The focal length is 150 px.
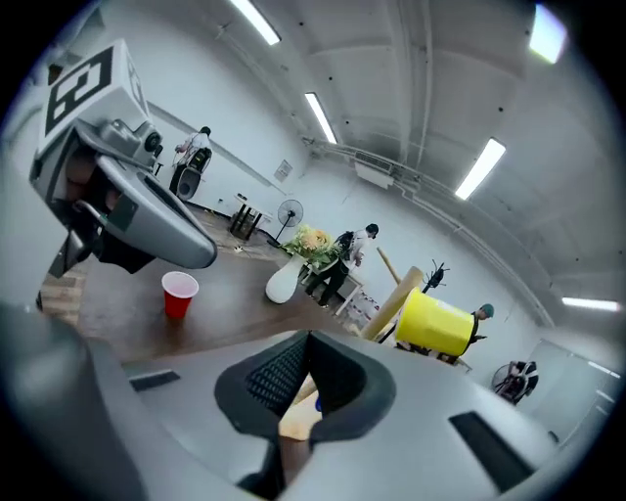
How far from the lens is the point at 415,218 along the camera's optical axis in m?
2.749

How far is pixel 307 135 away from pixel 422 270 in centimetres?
401.2

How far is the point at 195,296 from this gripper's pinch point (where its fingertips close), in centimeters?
35.1

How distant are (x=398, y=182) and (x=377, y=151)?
895 mm

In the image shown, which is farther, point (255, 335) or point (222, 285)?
point (222, 285)

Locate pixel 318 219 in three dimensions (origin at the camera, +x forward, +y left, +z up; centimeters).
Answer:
(371.7, -14.5, 91.8)

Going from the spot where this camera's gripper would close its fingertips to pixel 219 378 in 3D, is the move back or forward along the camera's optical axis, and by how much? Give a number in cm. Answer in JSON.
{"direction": "back", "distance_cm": 5.0}

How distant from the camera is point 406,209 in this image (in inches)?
112.20

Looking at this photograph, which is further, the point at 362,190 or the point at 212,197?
the point at 362,190

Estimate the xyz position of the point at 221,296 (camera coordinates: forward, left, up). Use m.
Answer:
(0.368, 0.256, -0.117)

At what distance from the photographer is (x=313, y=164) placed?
3993 millimetres

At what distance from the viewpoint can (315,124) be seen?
270.8 cm

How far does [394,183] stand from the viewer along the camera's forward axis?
8.417ft

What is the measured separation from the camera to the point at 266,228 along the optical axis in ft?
14.309

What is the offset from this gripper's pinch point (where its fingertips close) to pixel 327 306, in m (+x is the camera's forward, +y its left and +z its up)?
(2.537, -0.275, -0.901)

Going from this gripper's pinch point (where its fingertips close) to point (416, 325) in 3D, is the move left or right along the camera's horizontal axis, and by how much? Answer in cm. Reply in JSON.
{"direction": "right", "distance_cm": 10.8}

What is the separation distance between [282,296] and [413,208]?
11.324 feet

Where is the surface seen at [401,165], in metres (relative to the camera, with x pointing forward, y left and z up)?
(2.082, -1.526, 1.541)

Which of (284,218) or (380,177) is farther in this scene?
(284,218)

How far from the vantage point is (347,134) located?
2.654 metres

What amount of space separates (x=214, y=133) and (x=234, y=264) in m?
3.064

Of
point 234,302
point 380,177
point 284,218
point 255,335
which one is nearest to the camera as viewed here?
point 255,335

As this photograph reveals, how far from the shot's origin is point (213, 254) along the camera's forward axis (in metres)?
0.099

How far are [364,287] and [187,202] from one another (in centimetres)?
414.0

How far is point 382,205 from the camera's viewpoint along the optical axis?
121.42 inches

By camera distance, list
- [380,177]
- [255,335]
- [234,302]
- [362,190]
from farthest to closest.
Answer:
1. [362,190]
2. [380,177]
3. [234,302]
4. [255,335]

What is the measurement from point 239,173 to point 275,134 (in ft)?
3.997
